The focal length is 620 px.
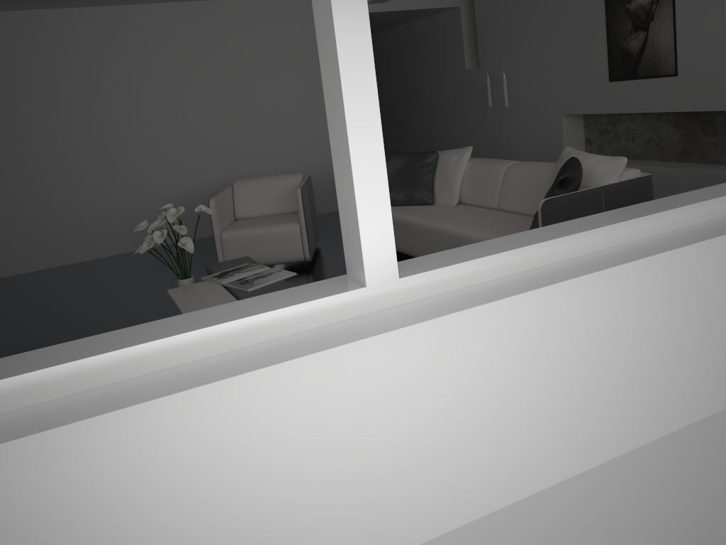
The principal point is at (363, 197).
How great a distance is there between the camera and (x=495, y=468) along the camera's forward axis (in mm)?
1956

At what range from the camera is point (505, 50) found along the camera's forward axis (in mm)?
7195

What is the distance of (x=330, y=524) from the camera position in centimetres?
174

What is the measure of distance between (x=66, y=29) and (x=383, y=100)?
209 inches

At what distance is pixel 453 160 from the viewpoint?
5106 millimetres

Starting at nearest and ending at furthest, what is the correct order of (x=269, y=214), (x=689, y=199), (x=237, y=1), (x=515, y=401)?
(x=689, y=199) < (x=515, y=401) < (x=269, y=214) < (x=237, y=1)

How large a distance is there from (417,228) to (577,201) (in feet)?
4.62

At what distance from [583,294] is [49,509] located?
1.61 metres

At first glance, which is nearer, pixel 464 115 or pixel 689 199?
pixel 689 199

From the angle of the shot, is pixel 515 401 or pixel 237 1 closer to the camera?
pixel 515 401

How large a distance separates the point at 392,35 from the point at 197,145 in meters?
4.15

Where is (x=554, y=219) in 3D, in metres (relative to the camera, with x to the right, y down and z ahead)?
(1.05, 0.12, 3.42)

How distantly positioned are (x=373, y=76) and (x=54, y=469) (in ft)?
3.76

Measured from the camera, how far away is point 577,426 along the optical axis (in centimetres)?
208

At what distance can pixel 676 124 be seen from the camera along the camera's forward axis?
561cm

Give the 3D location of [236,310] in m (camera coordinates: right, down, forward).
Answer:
(-0.26, 0.24, 1.30)

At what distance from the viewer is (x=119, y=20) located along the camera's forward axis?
6.29 meters

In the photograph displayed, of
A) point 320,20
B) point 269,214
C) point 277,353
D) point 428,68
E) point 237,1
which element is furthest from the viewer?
point 428,68

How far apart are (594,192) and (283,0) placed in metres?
4.59

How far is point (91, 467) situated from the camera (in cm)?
147

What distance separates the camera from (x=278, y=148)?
279 inches

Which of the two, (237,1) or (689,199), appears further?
(237,1)

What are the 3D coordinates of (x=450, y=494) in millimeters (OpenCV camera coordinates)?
(266, 900, 1895)
